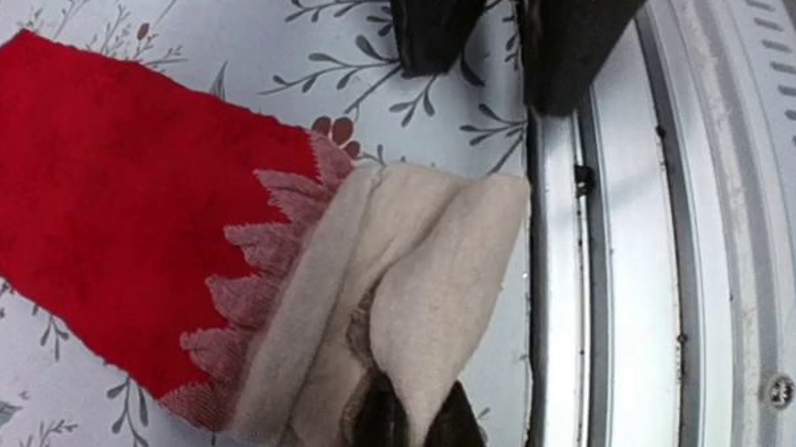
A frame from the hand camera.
[INFO] TCP aim correction toward the metal rail at (622, 256): right by 0.056 m, then up by 0.016 m
[INFO] the metal rail at (622, 256) range from camera: 0.115 m
